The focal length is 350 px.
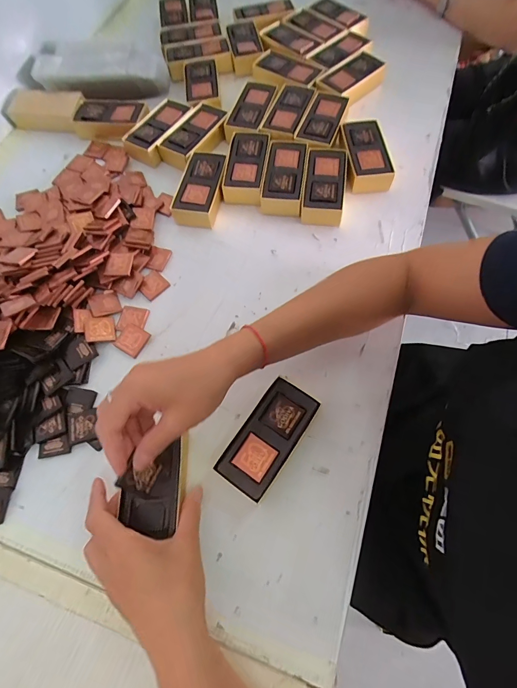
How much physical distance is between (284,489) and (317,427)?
7.0 cm

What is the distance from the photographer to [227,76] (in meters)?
0.62

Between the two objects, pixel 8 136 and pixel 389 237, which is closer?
pixel 389 237

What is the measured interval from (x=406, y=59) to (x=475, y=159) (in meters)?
0.32

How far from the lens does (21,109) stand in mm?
592

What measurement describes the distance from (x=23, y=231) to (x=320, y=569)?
556 millimetres

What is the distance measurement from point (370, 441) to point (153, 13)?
0.90 metres

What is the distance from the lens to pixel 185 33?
0.65 m

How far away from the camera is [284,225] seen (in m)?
0.49

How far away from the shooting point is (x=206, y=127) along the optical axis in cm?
53.9

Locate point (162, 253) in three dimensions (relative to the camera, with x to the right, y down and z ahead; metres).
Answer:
(-0.130, -0.125, 0.480)

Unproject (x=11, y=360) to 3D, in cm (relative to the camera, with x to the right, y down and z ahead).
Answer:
(-27.9, 1.9, 40.7)

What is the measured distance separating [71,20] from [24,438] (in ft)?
3.49

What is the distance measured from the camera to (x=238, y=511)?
1.164ft

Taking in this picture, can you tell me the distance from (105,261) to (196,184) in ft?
0.54

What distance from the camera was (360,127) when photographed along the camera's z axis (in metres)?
0.51

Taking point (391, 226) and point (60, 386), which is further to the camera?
point (391, 226)

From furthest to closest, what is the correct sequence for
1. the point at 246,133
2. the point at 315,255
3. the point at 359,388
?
the point at 246,133 → the point at 315,255 → the point at 359,388

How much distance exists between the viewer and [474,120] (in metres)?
0.80

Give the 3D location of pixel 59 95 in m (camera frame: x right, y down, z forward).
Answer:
(-0.337, -0.423, 0.591)

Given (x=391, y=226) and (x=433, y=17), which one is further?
(x=433, y=17)

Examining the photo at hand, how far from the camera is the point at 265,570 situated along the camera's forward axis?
0.33 meters

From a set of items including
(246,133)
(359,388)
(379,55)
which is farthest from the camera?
(379,55)
